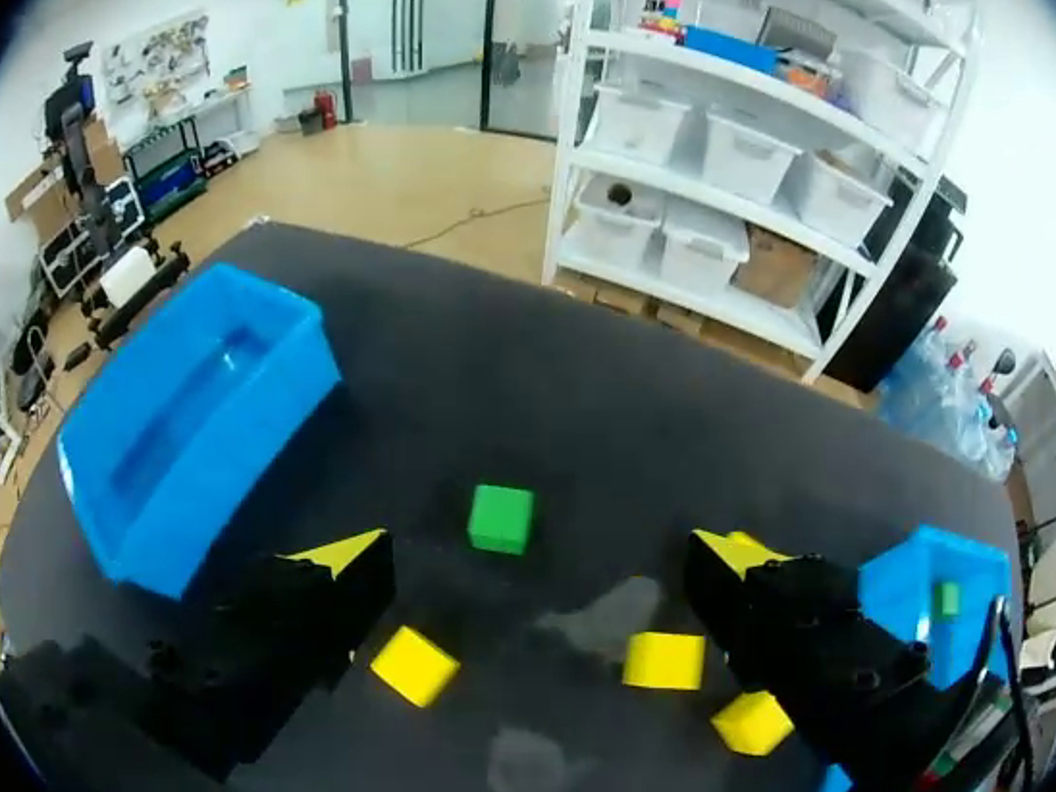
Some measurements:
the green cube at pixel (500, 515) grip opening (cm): 3.1
